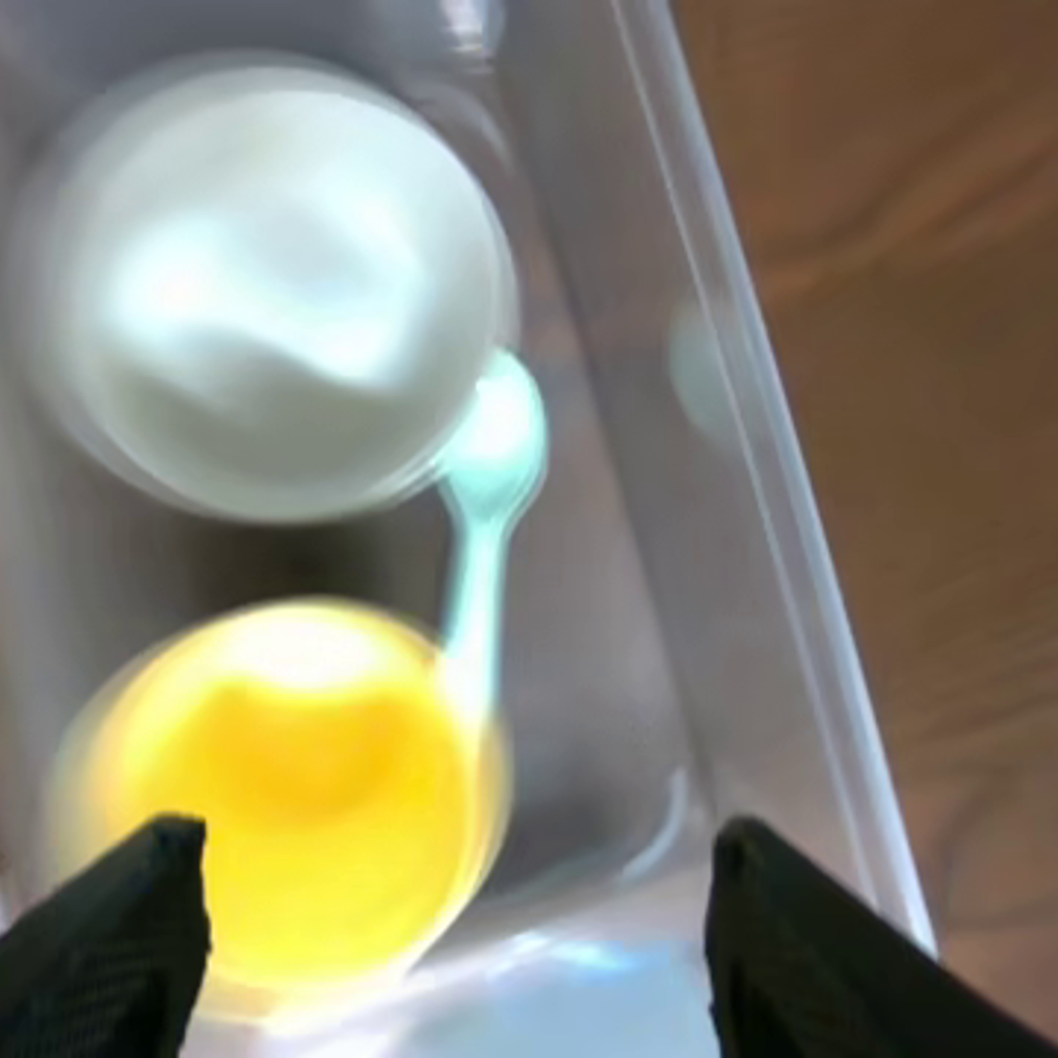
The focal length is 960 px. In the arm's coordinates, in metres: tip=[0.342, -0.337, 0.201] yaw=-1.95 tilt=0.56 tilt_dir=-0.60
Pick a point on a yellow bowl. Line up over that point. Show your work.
Yellow bowl: at (280, 724)
Where the gripper would land: (365, 737)
Gap right in the image ~ -0.017 m
Gap up in the image ~ 0.003 m
Image right, in the arm's axes = (cos(yaw), sin(yaw)) = (cos(-1.95), sin(-1.95)) = (-0.370, -0.929)
Image up, in the arm's axes = (-sin(yaw), cos(yaw)) = (0.929, -0.370)
Move = gap right * image right + gap up * image up = -0.017 * (-0.370, -0.929) + 0.003 * (0.929, -0.370) = (0.009, 0.015) m
Goal = tip + move = (0.342, -0.337) + (0.009, 0.015) = (0.351, -0.322) m
Distance to move = sqrt(0.009**2 + 0.015**2) = 0.017 m
Lined up before moving (within 0.02 m)? 0.017 < 0.02, so yes
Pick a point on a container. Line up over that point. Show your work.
Container: at (686, 709)
Where the gripper would land: (365, 737)
Gap right in the image ~ 0.113 m
Gap up in the image ~ -0.006 m, after correcting for the viewing angle (in raw pixels, the point is above the landing spot)
Image right, in the arm's axes = (cos(yaw), sin(yaw)) = (cos(-1.95), sin(-1.95)) = (-0.370, -0.929)
Image up, in the arm's axes = (-sin(yaw), cos(yaw)) = (0.929, -0.370)
Move = gap right * image right + gap up * image up = 0.113 * (-0.370, -0.929) + (-0.006) * (0.929, -0.370) = (-0.047, -0.103) m
Goal = tip + move = (0.342, -0.337) + (-0.047, -0.103) = (0.295, -0.440) m
Distance to move = sqrt((-0.047)**2 + (-0.103)**2) = 0.113 m
Lined up before moving (within 0.02 m)? 0.113 >= 0.02, so no
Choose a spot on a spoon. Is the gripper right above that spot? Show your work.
Spoon: at (489, 468)
Where the gripper would land: (365, 737)
Gap right in the image ~ 0.046 m
Gap up in the image ~ 0.072 m
Image right, in the arm's axes = (cos(yaw), sin(yaw)) = (cos(-1.95), sin(-1.95)) = (-0.370, -0.929)
Image up, in the arm's axes = (-sin(yaw), cos(yaw)) = (0.929, -0.370)
Move = gap right * image right + gap up * image up = 0.046 * (-0.370, -0.929) + 0.072 * (0.929, -0.370) = (0.050, -0.069) m
Goal = tip + move = (0.342, -0.337) + (0.050, -0.069) = (0.392, -0.406) m
Distance to move = sqrt(0.050**2 + (-0.069)**2) = 0.085 m
Lined up (within 0.02 m)? 0.085 >= 0.02, so no
